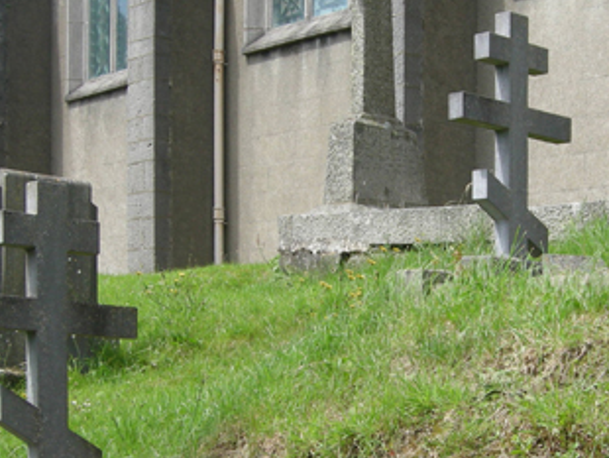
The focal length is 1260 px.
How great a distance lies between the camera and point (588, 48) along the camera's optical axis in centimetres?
1254

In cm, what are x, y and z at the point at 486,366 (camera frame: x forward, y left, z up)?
(492, -72, -54)

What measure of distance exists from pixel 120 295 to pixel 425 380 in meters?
6.38

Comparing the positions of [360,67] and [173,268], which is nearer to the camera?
[360,67]

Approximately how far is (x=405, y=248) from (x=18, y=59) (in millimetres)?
12515

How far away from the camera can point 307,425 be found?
5212 mm

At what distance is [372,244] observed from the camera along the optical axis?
916 centimetres

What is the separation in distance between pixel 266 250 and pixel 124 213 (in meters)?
3.17

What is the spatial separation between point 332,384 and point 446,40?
843 centimetres

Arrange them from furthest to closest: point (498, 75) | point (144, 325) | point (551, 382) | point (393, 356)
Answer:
point (144, 325)
point (498, 75)
point (393, 356)
point (551, 382)

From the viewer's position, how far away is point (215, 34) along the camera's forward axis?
56.0ft

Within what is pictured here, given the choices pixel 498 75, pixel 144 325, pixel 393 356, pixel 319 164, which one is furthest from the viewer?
pixel 319 164

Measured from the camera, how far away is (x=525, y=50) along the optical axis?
6.63 metres

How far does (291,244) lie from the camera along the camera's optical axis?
394 inches

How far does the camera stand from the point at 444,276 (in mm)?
6262

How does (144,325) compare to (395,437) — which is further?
(144,325)

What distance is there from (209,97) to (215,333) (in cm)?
871

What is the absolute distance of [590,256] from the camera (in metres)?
6.25

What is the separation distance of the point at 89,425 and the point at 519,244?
2.49 meters

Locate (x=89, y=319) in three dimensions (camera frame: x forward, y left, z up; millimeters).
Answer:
(5315, 881, -375)

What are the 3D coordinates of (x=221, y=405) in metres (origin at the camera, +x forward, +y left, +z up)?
(6.02, 0.39, -0.84)

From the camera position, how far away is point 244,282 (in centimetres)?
1058

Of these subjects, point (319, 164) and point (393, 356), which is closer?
point (393, 356)
